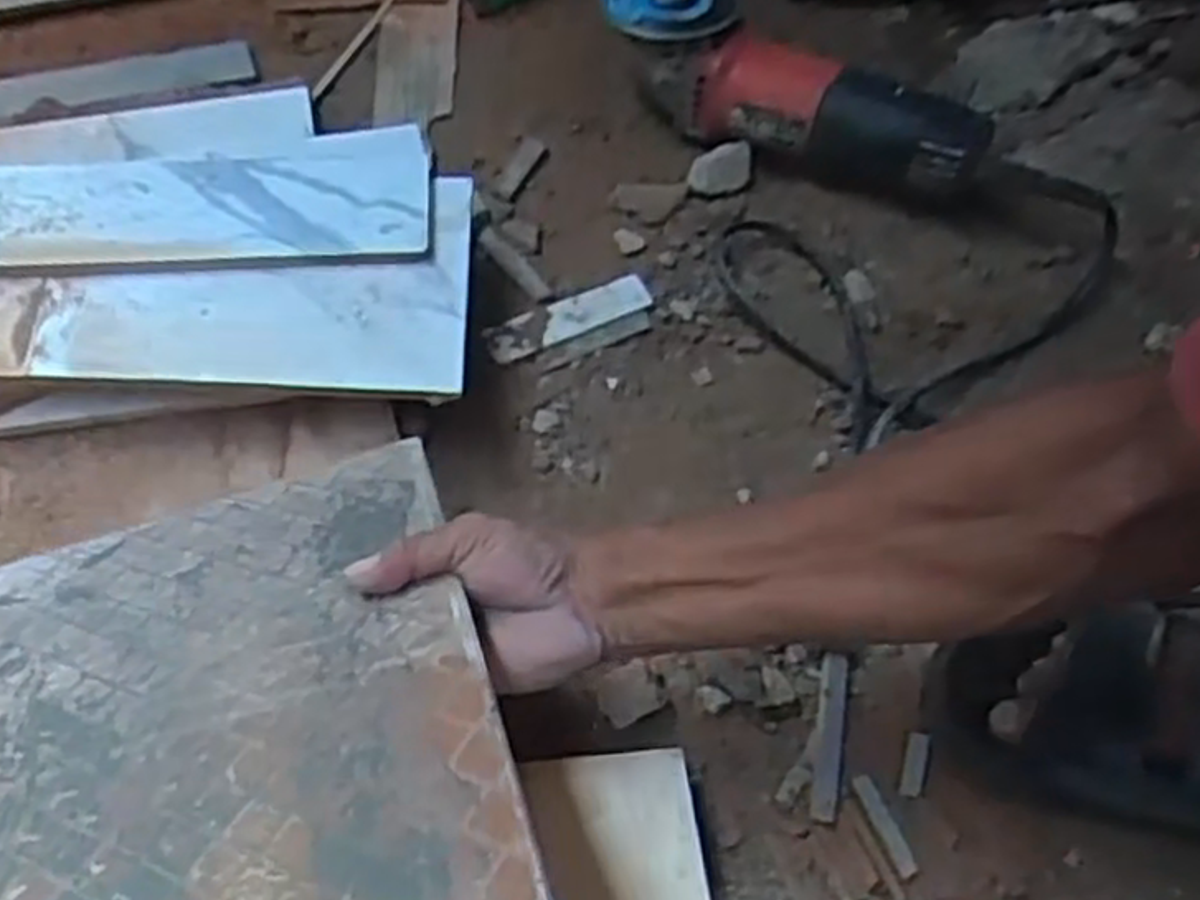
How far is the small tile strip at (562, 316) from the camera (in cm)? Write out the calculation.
Edge pixels: (491, 355), (653, 298)
Physical size ~ 10.9 cm
Size in pixels = sqrt((653 - 491)**2 + (355 - 298)**2) = 172 px
Focal length ~ 1150 px
Depth = focal length * physical size / size in pixels = 1150 * 10.9 / 172 = 72.9 cm
